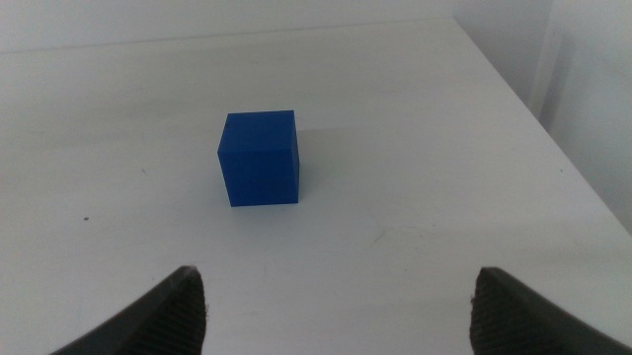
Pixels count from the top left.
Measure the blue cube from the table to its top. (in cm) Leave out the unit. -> 5.2
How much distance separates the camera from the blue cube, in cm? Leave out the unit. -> 30.1
